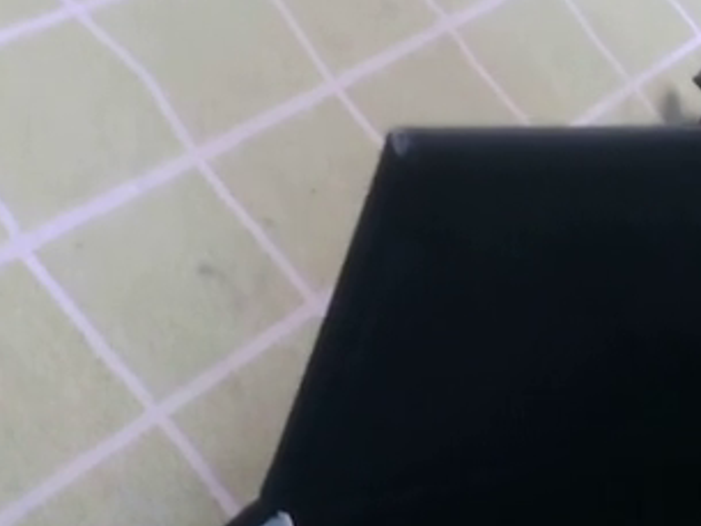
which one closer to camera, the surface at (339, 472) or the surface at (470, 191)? That would be the surface at (470, 191).
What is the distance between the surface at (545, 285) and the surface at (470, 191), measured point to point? It comes to 1.2 inches.
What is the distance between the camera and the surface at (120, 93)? That's 11.3 inches.
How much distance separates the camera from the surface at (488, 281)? 7.9 inches or so.
